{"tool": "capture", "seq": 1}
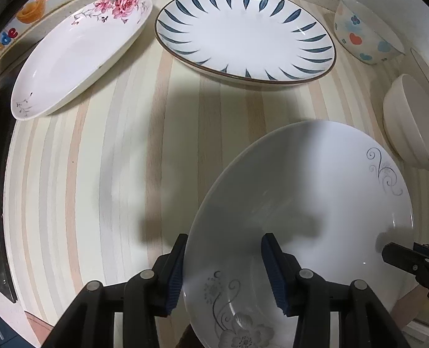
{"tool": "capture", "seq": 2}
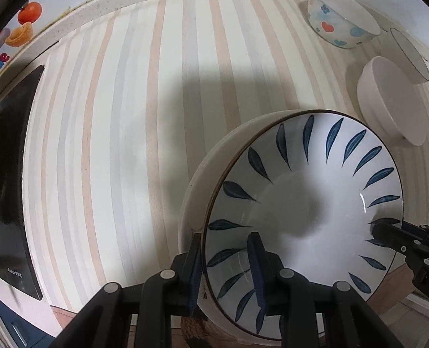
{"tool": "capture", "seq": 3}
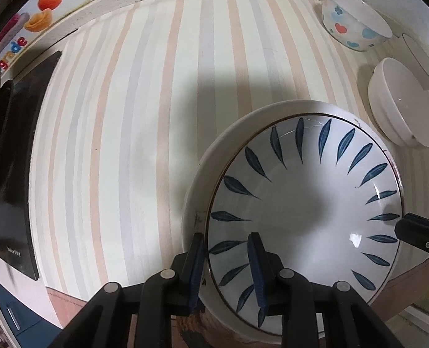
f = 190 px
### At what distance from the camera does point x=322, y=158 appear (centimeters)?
14.2 cm

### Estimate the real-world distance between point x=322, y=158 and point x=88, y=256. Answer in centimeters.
30.3 cm

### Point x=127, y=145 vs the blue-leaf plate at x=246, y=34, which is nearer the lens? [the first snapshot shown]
Point x=127, y=145

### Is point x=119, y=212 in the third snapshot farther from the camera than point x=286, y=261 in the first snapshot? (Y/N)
Y

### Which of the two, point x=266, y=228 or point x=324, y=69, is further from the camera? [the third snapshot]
Point x=324, y=69

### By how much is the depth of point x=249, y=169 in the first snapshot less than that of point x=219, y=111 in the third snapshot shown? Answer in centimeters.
11.5 cm

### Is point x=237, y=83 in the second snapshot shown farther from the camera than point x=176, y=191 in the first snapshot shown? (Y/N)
Y

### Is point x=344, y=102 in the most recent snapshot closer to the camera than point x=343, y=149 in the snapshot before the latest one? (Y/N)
N

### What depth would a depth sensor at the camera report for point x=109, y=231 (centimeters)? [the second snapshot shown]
19.8 cm

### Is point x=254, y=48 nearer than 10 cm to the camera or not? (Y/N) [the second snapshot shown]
N

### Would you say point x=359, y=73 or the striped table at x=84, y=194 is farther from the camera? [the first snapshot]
Point x=359, y=73

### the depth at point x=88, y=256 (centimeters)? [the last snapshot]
20.4 cm

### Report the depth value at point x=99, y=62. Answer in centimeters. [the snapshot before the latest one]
22.1 cm

